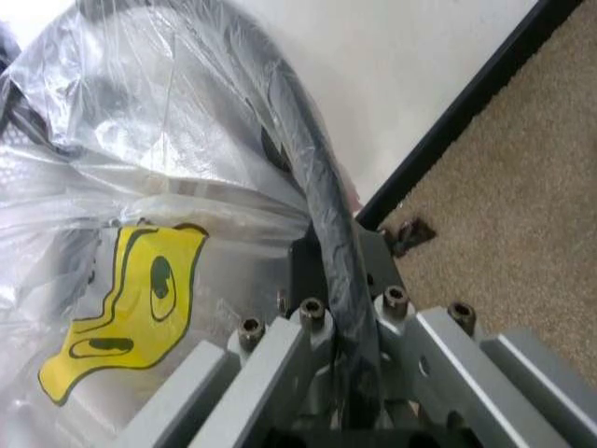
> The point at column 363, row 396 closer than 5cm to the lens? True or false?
false
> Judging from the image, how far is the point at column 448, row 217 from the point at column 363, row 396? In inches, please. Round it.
18in
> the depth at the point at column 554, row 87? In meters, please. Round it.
0.40m
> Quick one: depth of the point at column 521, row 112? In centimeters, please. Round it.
43cm
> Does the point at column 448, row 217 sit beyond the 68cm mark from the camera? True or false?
false
